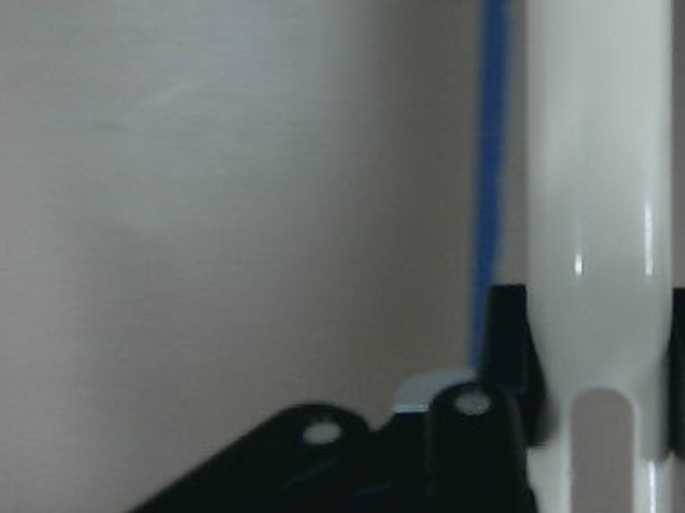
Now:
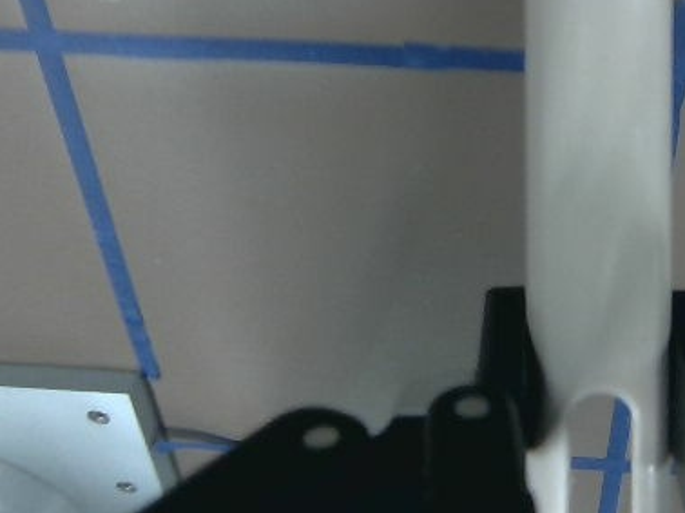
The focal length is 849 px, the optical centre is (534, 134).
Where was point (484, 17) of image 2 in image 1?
hidden
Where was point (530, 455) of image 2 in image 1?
moved
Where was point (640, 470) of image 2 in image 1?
moved
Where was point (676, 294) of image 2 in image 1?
on the gripper
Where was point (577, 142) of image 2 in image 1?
moved
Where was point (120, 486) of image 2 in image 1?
out of view
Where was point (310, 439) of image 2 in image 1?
on the gripper
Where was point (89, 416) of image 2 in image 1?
out of view
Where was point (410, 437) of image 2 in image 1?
on the gripper
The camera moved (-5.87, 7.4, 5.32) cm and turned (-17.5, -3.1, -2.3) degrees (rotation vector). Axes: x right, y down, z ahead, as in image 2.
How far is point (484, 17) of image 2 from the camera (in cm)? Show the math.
Same point in image 1: hidden, so can't triangulate
Depth by eye ≈ 30.8 cm
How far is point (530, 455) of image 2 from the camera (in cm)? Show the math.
Same point in image 1: it moved, so can't triangulate
Depth by eye ≈ 13.8 cm
